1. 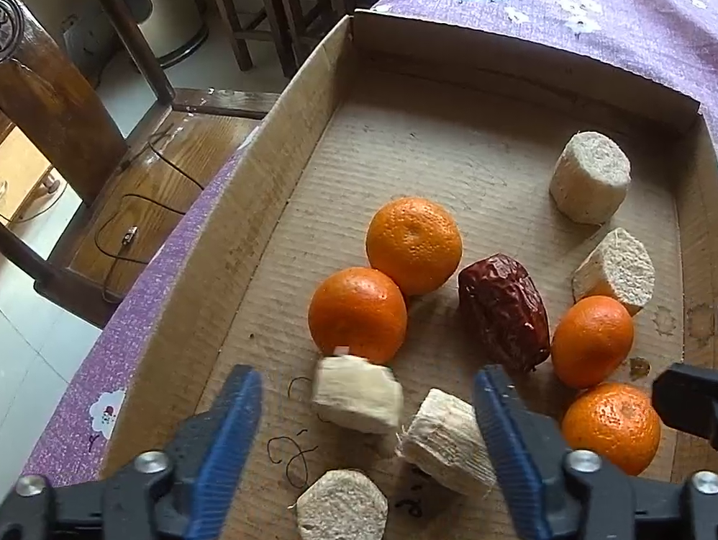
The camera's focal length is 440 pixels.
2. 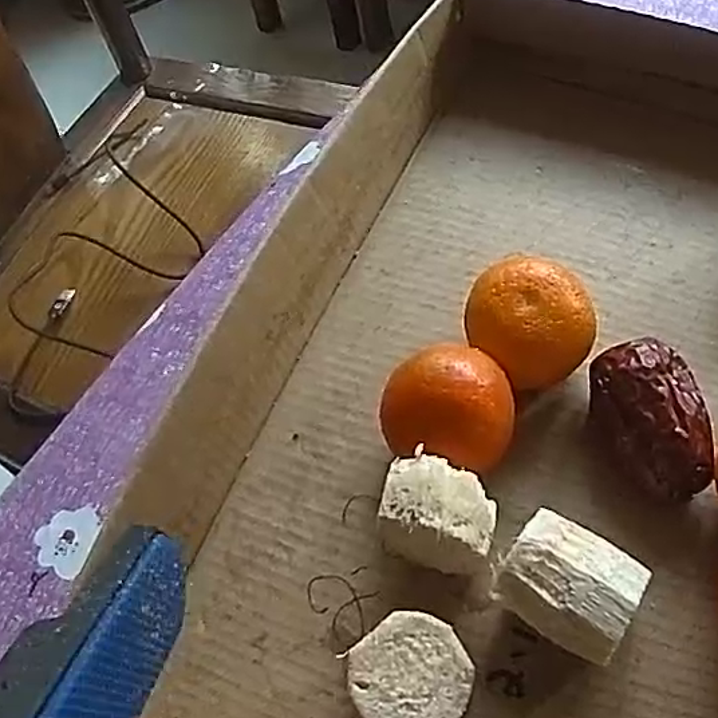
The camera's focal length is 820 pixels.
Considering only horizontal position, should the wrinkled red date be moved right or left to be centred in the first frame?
Left.

